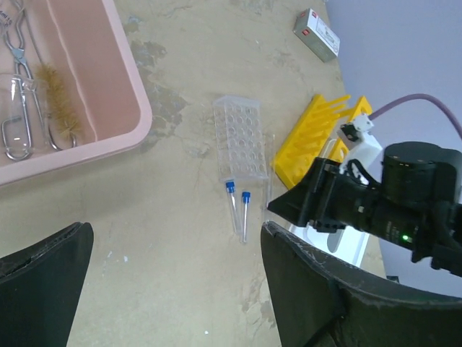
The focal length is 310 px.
Project the fingertip-to-pink bin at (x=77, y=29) vector onto the approach axis: how long is it? Round it.
=> 0.25 meters.
Relative to the gripper, how far over to the left or right is the pink bin? Round it.
=> Left 0.11 meters.
